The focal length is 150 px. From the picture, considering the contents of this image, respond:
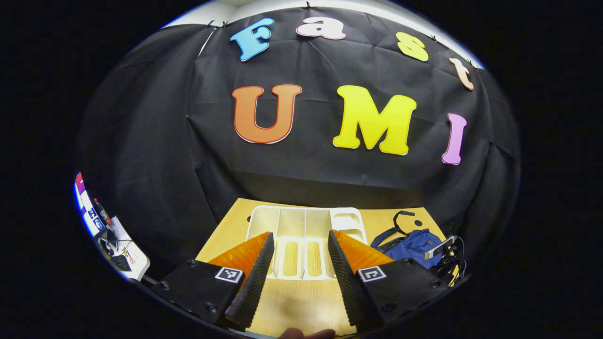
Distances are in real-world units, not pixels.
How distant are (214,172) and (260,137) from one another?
35.2 centimetres

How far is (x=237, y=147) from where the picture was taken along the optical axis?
0.608m

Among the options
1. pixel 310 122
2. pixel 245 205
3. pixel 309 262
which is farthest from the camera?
pixel 245 205

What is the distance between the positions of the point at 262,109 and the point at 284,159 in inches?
9.76

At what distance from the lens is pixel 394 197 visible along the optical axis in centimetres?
63.8

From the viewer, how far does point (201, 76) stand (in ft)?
1.429

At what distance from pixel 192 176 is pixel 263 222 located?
518 mm

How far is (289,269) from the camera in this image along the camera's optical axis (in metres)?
0.374

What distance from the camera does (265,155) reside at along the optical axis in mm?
609

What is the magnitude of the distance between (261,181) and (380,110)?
0.614 m

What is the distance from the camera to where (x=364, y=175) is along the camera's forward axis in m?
0.600

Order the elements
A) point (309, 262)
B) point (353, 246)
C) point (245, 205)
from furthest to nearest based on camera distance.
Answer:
point (245, 205)
point (309, 262)
point (353, 246)

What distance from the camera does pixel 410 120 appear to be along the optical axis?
44.5 cm

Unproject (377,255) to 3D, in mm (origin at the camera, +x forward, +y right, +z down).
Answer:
(84, 57, 71)

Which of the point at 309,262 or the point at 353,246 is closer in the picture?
the point at 353,246

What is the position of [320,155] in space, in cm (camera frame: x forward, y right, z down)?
(57.7, 7.5, -7.1)

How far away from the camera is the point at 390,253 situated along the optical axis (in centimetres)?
37.4

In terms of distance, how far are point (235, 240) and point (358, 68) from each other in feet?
2.771

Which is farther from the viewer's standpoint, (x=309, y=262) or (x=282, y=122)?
(x=282, y=122)

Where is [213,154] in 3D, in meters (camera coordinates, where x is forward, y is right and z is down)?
(0.638, -0.434, -0.094)

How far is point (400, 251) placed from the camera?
1.205 feet

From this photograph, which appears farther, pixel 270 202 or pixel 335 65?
pixel 270 202

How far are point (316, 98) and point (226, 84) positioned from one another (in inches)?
15.66
